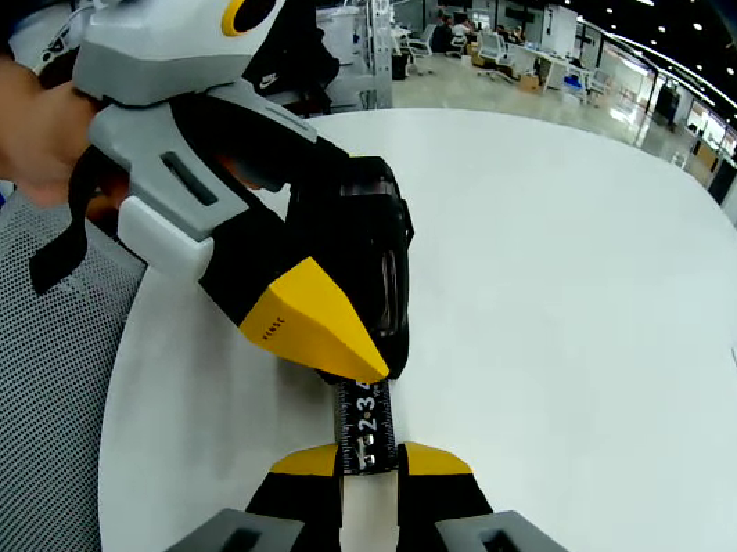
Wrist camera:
> Need to know if pixel (431,465) is further from the camera than pixel (268,179). Return a boolean.
False
> Depth of pixel (481,201) from the viewer?
228 mm.
> What's the depth to pixel (358,323)?
94 mm.
> What's farther from the viewpoint: pixel (475,67) or pixel (132,400)?
Pixel (475,67).
> What is the Euclidean distance between pixel (175,483) and pixel (358,323)?
143 mm.
